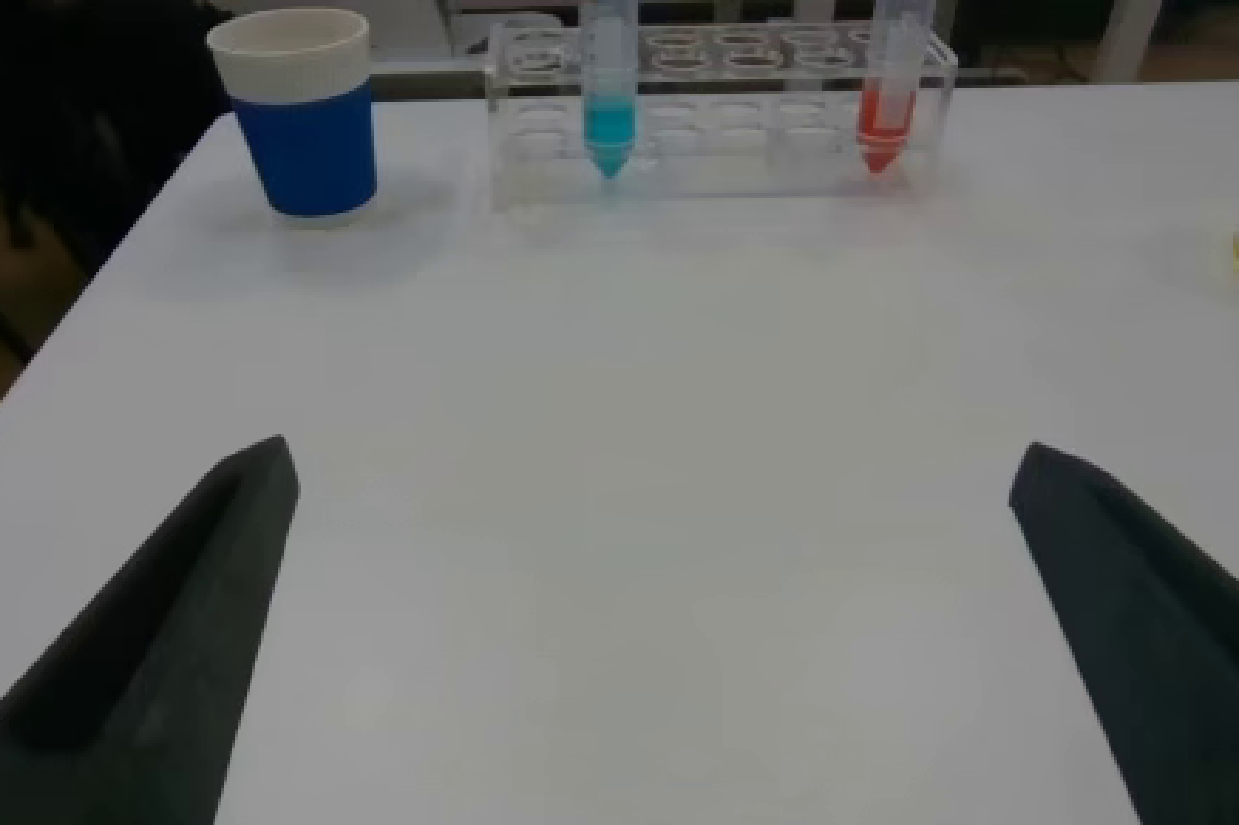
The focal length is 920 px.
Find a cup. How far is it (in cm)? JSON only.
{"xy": [293, 55], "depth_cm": 41.9}
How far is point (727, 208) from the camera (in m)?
0.493
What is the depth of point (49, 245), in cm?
202.9
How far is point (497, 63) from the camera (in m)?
0.486
